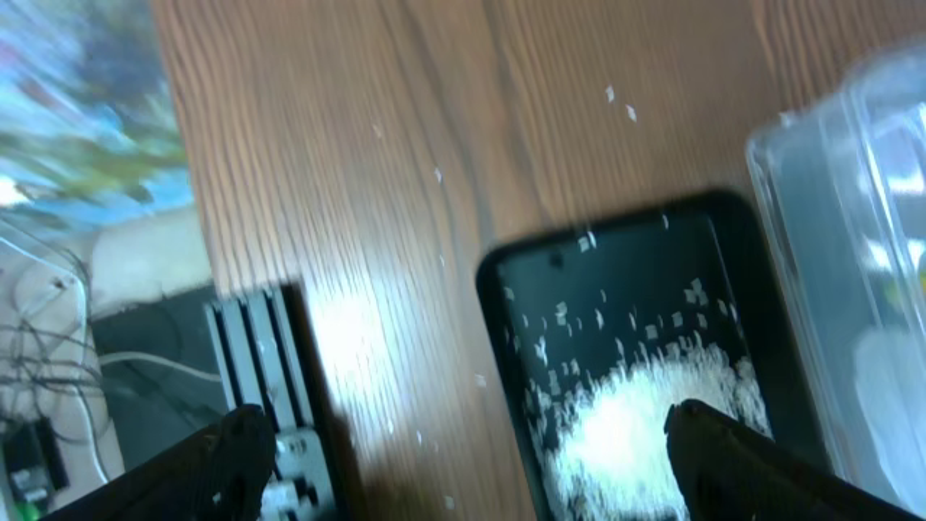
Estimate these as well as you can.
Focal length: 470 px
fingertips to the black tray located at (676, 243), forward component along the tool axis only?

9.3 in

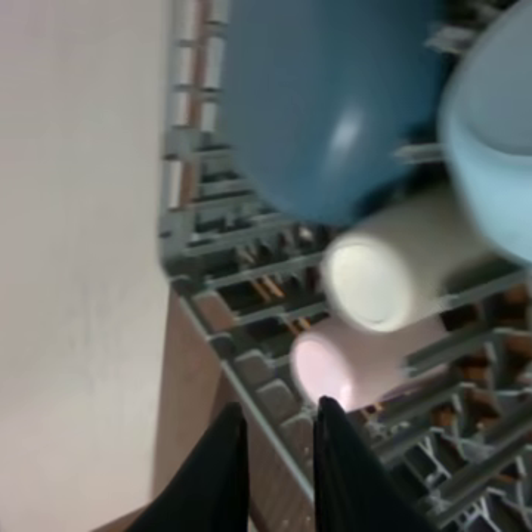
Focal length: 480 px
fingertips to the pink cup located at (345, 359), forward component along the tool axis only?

6.6 in

